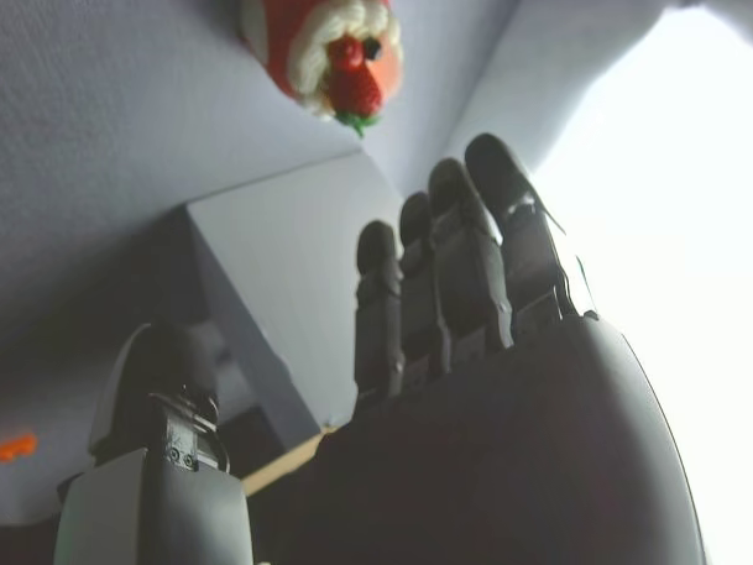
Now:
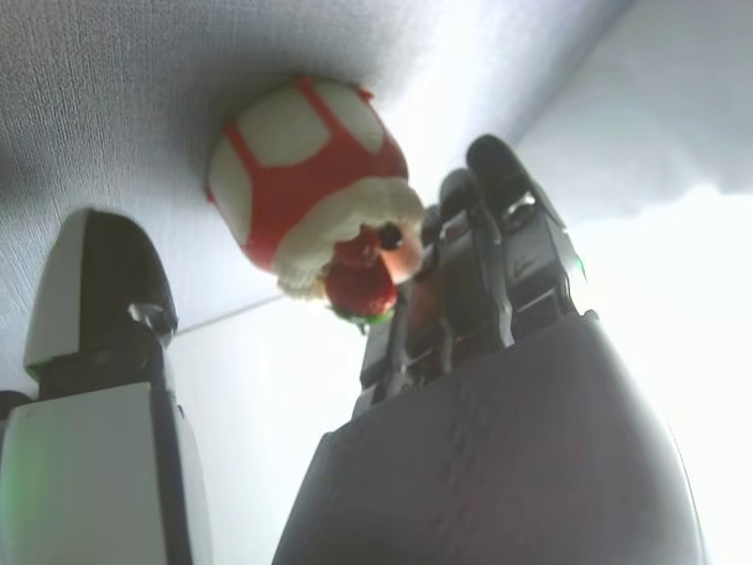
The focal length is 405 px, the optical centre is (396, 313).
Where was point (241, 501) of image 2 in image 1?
[287, 298]
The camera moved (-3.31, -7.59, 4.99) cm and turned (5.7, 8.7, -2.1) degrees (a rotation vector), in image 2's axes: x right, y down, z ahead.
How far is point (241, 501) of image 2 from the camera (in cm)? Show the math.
Same point in image 1: (287, 298)
Lens distortion: small
Without the rotation = (287, 298) rotated by (-5.7, -8.7, 2.1) degrees = (217, 333)
Parallax in y = 333 - 501 = -168 px
Pixels from centre = 333 - 313 = 20 px
Depth = (focal length * move down - pixels from centre * move ahead) / parallax = (405 * (-7.59) - 20 * 4.99) / (-168) = (-3073.95 - 99.8) / (-168) = -3173.75 / (-168) = 18.9 cm
